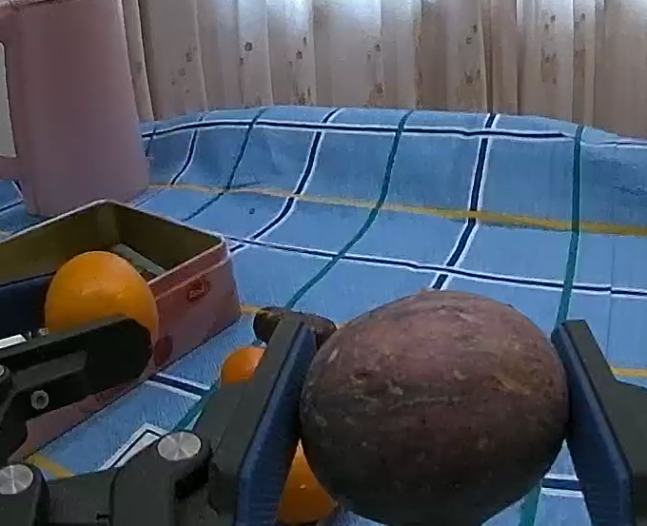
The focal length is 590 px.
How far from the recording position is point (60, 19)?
0.463 meters

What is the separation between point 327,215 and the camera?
466mm

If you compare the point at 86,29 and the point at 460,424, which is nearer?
the point at 460,424

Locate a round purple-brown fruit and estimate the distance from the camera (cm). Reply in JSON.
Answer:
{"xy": [434, 389], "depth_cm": 8.8}

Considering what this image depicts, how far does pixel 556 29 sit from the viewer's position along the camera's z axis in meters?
1.596

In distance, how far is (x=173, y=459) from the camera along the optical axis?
82 millimetres

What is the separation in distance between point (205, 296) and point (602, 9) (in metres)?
1.954

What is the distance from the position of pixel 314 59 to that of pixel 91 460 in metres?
1.203

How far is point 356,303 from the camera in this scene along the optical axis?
1.137 ft

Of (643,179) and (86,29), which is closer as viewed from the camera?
(643,179)

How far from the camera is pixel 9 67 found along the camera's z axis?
0.482 metres

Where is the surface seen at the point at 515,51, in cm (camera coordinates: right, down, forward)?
(53.4, -59.5, 151.0)

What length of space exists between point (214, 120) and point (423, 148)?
0.799 feet

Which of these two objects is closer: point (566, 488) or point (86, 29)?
point (566, 488)

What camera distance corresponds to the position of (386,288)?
357 mm

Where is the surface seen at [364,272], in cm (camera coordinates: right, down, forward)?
(2.7, 0.6, 38.0)

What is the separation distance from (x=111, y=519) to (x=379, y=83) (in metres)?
1.398

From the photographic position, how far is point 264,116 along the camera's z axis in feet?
1.873
